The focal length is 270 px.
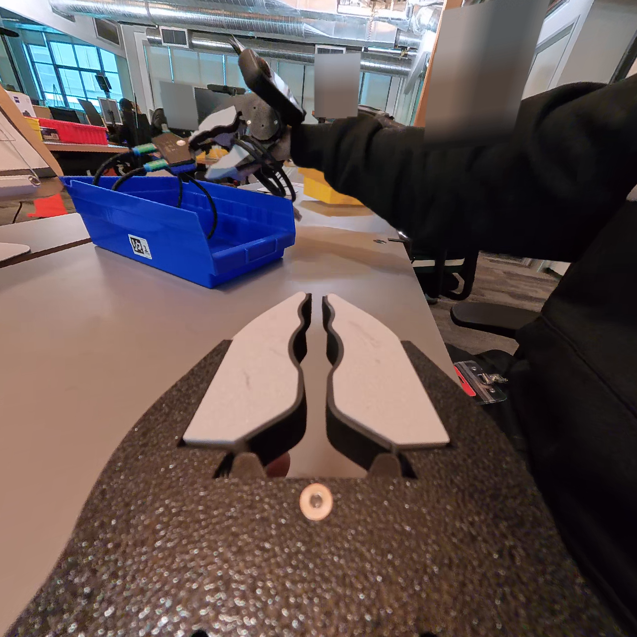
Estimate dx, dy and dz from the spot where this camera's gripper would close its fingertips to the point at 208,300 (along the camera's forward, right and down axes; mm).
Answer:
(202, -142, -12)

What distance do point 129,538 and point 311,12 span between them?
6554 millimetres

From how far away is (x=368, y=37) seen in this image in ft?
15.410

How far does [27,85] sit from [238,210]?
801.0 centimetres

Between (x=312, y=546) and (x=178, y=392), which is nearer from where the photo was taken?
(x=312, y=546)

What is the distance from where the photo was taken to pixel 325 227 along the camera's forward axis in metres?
0.783

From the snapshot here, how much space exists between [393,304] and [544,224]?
19.4cm

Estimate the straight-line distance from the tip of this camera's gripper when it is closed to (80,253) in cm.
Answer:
47.9

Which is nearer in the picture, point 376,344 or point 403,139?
point 376,344

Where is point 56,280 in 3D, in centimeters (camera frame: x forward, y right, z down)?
(34.3, -33.6, -4.8)

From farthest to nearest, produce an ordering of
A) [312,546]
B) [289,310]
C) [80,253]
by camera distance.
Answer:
1. [80,253]
2. [289,310]
3. [312,546]

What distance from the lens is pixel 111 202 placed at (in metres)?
0.369

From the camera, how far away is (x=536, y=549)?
47mm

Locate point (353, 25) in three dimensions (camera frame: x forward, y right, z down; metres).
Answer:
(4.628, 0.600, -5.071)

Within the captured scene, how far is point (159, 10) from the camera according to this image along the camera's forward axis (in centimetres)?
483.4

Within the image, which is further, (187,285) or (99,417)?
(187,285)

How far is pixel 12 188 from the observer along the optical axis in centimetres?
32.3

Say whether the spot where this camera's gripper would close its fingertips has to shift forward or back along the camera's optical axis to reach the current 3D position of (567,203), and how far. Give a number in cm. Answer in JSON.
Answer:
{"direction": "forward", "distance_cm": 14.8}

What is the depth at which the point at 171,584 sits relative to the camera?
40mm

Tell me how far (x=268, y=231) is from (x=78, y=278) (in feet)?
0.966

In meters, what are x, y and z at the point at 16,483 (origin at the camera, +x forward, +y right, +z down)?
(0.149, -0.169, 0.092)

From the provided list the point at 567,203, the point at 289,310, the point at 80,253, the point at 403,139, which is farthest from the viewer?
the point at 80,253

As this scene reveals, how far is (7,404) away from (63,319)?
0.375 ft

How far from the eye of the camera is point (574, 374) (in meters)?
0.249

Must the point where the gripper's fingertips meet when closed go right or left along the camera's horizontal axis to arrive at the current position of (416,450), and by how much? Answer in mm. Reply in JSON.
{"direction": "right", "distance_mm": 23}

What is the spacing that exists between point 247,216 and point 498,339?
1849 mm

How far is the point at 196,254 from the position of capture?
1.129 ft
